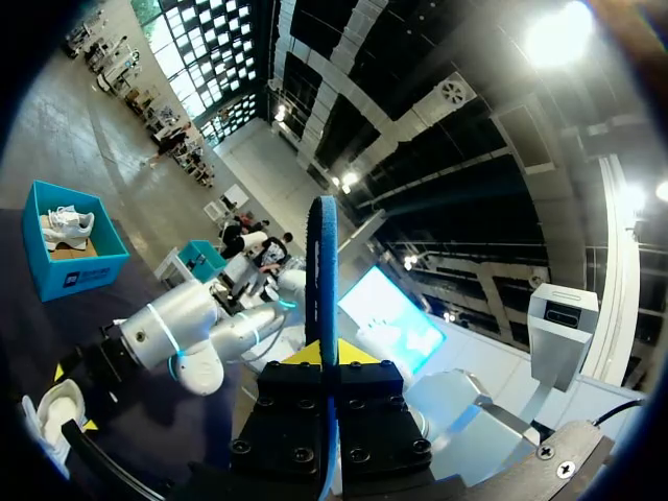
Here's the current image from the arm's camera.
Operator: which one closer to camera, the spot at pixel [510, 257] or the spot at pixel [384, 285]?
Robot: The spot at pixel [384, 285]
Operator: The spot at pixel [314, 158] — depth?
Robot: 733cm
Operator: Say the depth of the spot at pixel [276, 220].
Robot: 712cm
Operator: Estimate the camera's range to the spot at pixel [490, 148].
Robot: 271cm
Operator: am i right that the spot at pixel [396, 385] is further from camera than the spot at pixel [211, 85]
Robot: No
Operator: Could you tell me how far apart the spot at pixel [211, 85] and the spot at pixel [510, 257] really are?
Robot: 979cm
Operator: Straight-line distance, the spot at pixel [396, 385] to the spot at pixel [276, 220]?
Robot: 739cm
